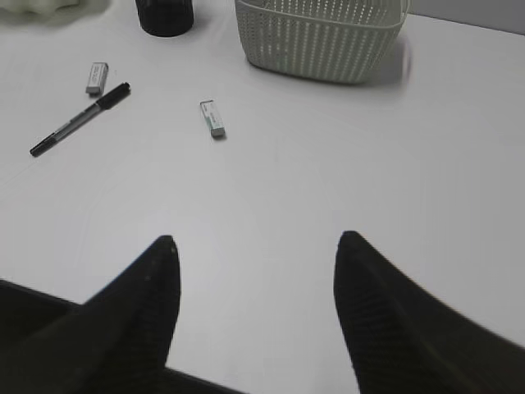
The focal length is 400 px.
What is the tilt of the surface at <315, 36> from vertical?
4 deg.
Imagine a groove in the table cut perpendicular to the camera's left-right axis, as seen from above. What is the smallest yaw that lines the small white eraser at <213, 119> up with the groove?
24 deg.
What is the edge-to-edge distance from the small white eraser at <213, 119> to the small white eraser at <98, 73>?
12.2 cm.
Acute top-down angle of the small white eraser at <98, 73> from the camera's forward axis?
7 deg.
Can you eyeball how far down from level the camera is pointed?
56 deg.
